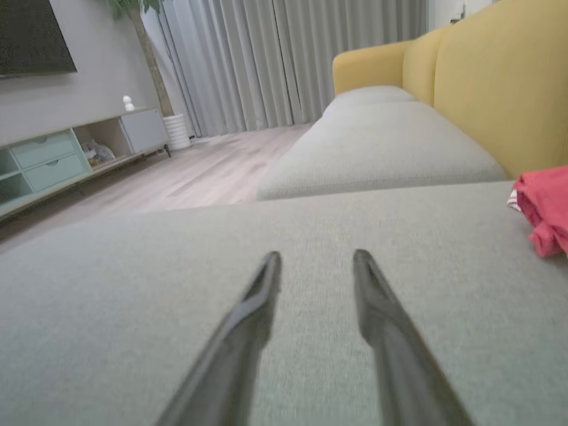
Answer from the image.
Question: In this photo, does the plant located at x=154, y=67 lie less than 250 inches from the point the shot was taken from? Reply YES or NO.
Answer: YES

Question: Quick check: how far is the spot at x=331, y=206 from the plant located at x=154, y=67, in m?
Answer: 3.457 meters

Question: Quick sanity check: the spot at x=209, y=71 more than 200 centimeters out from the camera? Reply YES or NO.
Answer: YES

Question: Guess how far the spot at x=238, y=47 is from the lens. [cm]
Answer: 354.9 centimeters

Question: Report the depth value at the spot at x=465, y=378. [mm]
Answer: 153 millimeters

